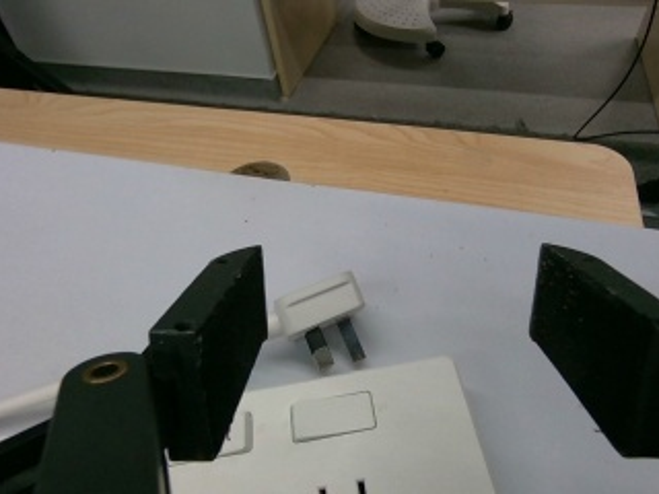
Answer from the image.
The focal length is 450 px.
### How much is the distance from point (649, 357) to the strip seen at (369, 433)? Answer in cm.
Approximately 10.7 centimetres

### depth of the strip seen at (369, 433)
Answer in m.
Approximately 0.154 metres

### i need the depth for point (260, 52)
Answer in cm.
Approximately 141.0 centimetres

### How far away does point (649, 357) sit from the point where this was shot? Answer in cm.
Approximately 6.5 centimetres

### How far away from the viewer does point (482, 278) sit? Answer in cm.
Approximately 21.9 centimetres

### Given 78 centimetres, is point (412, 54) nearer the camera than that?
Nope

